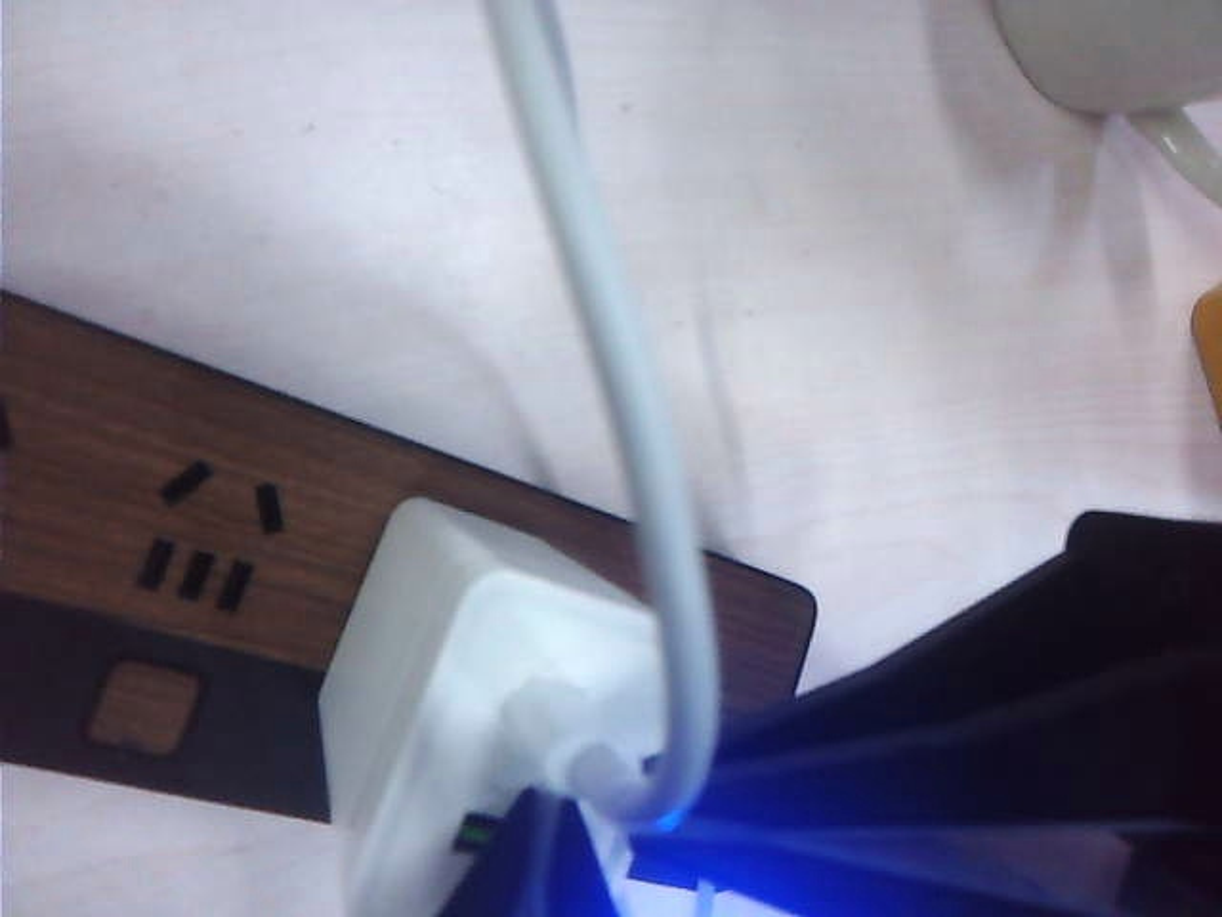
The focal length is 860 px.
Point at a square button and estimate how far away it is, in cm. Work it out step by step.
Pixel: (142, 703)
Opposite edges: (132, 750), (156, 667)
Size in pixels = √((156 - 132)² + (750 - 667)²) = 86 px
Actual size ≈ 1.4 cm
Depth = focal length · actual size / size in pixels = 860 · 1.4 / 86 = 14.0 cm
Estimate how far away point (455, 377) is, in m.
0.18
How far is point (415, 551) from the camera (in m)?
0.12
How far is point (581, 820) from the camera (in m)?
0.09
